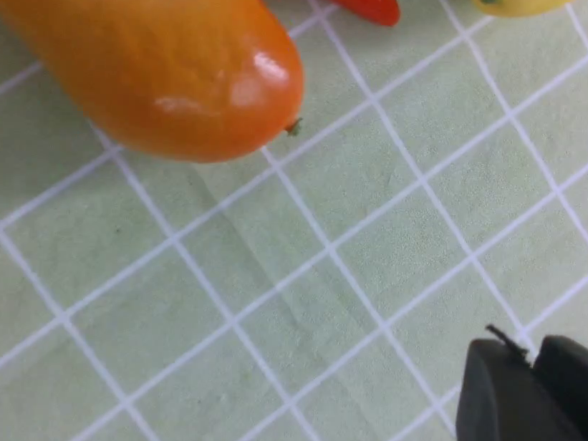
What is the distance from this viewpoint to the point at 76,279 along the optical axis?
238 millimetres

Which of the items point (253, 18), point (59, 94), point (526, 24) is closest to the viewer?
point (253, 18)

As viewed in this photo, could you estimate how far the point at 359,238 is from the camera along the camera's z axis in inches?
10.66

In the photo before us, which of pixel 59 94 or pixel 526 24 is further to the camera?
pixel 526 24

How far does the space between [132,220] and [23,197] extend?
0.040 meters

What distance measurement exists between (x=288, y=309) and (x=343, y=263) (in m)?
0.030

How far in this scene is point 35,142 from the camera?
23.6cm

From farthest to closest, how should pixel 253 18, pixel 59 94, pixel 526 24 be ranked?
pixel 526 24
pixel 59 94
pixel 253 18

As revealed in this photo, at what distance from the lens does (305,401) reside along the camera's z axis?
26.1 centimetres

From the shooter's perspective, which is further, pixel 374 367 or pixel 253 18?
pixel 374 367

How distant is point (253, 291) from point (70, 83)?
10.8cm

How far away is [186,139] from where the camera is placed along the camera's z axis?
19.8 cm

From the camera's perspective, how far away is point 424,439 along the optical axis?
0.903 ft

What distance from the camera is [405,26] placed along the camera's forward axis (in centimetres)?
28.1

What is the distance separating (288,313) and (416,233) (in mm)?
65

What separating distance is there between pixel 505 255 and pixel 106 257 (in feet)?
0.560

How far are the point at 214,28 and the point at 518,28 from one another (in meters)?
0.169

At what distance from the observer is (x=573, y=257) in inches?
11.79

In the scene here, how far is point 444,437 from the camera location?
0.278 metres

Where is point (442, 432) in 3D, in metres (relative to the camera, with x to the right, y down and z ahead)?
(0.063, 0.090, 0.278)

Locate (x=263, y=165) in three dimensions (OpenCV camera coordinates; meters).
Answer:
(-0.012, -0.022, 0.260)

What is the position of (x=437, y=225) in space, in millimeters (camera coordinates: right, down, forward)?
(62, 2, 281)
